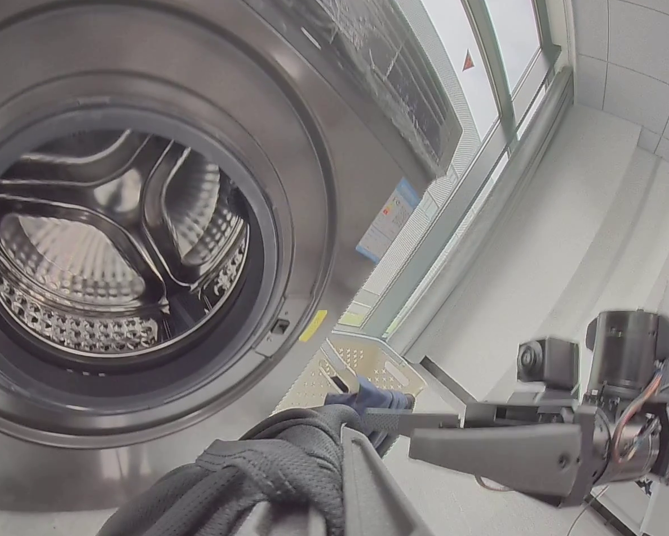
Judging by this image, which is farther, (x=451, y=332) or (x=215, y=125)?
(x=451, y=332)

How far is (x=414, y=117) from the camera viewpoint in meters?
0.312

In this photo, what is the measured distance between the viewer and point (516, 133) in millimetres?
1950

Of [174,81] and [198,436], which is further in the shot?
[198,436]

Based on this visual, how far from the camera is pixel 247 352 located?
36.9 centimetres

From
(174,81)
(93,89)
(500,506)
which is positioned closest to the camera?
(93,89)

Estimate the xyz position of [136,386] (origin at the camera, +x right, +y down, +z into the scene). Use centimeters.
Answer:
(-24.3, 14.4, 30.0)

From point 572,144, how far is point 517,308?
4.994ft

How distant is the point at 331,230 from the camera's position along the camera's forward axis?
34.5cm

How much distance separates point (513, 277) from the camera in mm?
2069

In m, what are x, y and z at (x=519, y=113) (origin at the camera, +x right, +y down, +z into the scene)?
(1.428, -1.197, 1.892)

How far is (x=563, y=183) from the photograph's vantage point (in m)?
1.999

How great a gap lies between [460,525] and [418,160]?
49.45 inches

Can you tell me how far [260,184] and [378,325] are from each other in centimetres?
203.1

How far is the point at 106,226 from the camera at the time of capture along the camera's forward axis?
42.4cm

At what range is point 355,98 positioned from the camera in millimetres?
263

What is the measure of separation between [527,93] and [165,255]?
2.626 meters

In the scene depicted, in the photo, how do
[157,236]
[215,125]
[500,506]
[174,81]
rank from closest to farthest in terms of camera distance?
[174,81]
[215,125]
[157,236]
[500,506]

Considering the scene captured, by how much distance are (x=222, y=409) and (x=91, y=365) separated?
7.52 inches

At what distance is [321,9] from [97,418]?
47.8cm

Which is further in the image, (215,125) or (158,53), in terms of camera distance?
(215,125)

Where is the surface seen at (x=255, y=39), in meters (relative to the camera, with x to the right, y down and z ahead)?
(-0.060, -0.176, 0.187)

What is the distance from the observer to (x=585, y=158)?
6.313 ft
